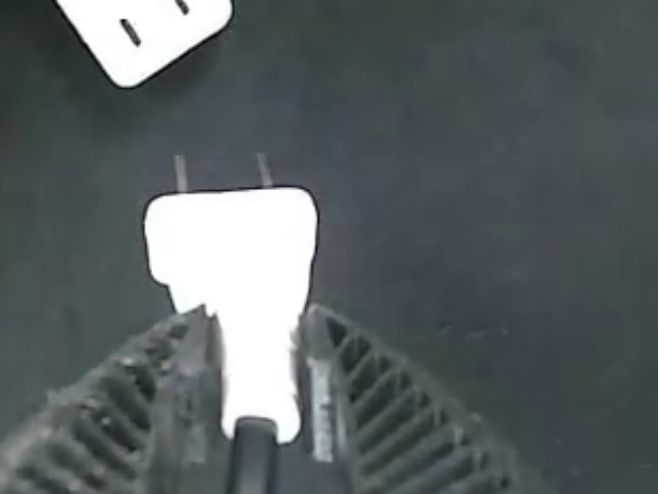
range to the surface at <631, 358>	9.9 inches
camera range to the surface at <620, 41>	9.2 inches
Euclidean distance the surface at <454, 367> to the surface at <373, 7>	3.6 inches
